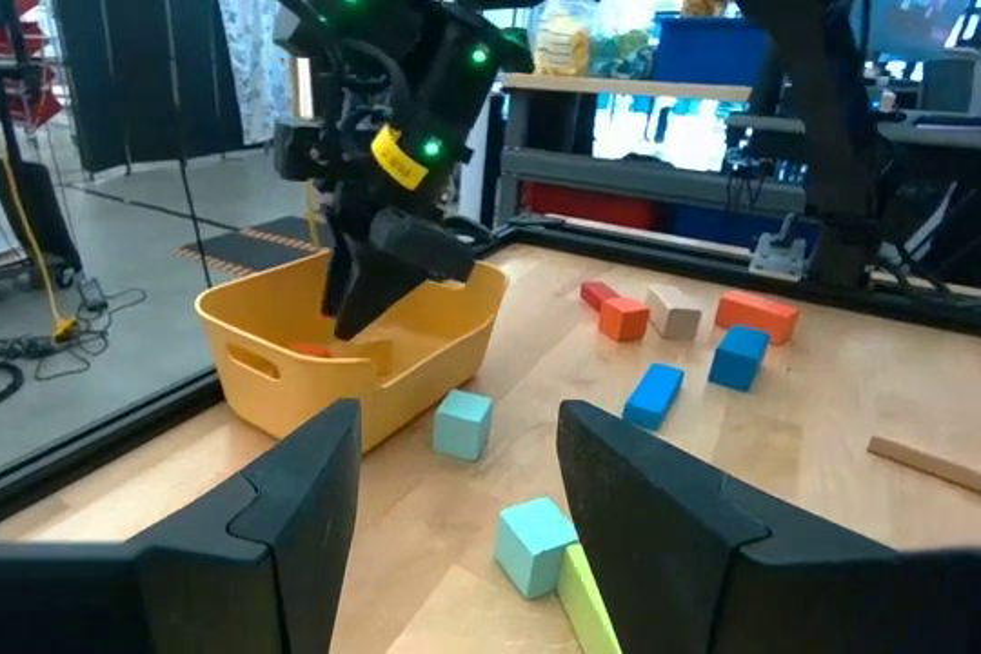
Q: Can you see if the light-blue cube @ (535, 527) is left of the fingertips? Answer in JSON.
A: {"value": false}
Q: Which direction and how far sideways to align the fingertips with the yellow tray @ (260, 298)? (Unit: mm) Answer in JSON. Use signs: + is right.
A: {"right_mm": -115}
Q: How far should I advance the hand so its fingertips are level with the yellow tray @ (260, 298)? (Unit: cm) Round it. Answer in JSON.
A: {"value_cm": 31}
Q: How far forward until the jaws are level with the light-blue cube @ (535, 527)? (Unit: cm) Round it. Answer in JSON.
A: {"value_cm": 13}
